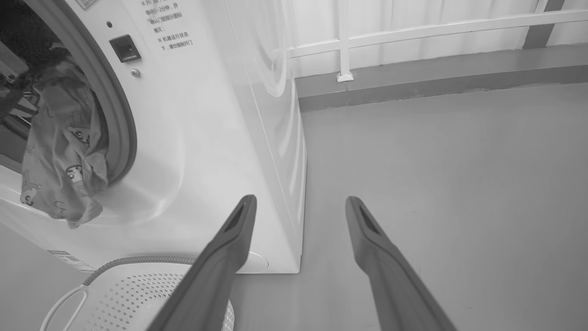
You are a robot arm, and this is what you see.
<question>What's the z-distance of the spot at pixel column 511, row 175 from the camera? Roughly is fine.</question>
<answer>19 inches</answer>
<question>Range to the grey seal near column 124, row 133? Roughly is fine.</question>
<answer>9 inches</answer>
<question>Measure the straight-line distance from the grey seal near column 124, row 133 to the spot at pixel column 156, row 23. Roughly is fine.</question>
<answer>5 inches</answer>
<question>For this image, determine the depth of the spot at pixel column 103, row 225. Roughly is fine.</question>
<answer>14 inches</answer>
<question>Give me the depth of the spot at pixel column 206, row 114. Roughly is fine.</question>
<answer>8 inches</answer>
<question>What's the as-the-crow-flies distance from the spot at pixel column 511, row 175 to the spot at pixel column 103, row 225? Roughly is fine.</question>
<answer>31 inches</answer>
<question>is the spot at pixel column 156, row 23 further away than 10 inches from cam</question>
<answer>No</answer>
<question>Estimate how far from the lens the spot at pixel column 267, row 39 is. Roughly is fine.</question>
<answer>12 inches</answer>
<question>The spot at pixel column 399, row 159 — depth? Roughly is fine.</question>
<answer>23 inches</answer>
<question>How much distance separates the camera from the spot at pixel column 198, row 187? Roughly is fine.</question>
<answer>11 inches</answer>
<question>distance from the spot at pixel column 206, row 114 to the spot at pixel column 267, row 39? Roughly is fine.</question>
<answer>6 inches</answer>
